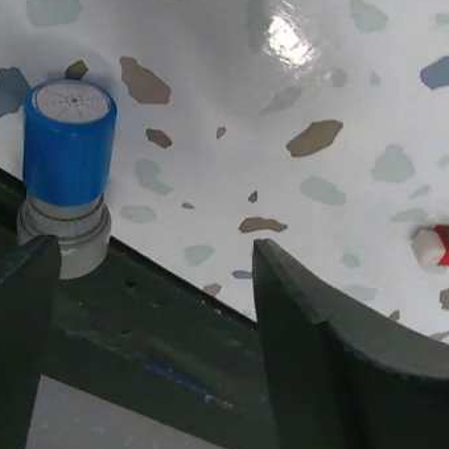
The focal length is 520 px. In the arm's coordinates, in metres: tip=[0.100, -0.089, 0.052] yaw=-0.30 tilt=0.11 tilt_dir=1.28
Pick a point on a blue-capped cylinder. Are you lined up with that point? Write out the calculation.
Blue-capped cylinder: at (70, 114)
Where the gripper would land: (158, 150)
Offset right in the picture: about -0.024 m
Offset up in the picture: about 0.030 m
Picture right, in the arm's axes = (cos(yaw), sin(yaw)) = (cos(-0.30), sin(-0.30)) = (0.955, -0.296)
Picture up, in the arm's axes = (-sin(yaw), cos(yaw)) = (0.296, 0.955)
Move = offset right * picture right + offset up * picture up = -0.024 * (0.955, -0.296) + 0.030 * (0.296, 0.955) = (-0.014, 0.036) m
New position = tip + move = (0.100, -0.089) + (-0.014, 0.036) = (0.086, -0.053) m
Distance to move = sqrt((-0.014)^2 + 0.036^2) = 0.039 m
Lined up (within 0.02 m)? 0.039 >= 0.02, so no
